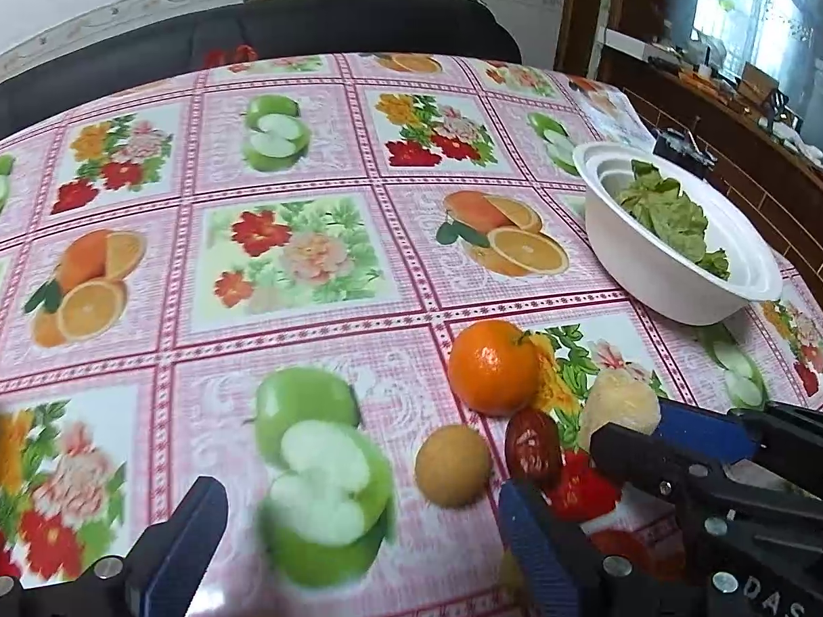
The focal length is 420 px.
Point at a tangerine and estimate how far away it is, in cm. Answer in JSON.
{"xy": [493, 370], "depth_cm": 14.4}
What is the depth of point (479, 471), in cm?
12.8
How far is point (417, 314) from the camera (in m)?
0.19
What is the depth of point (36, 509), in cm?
12.7
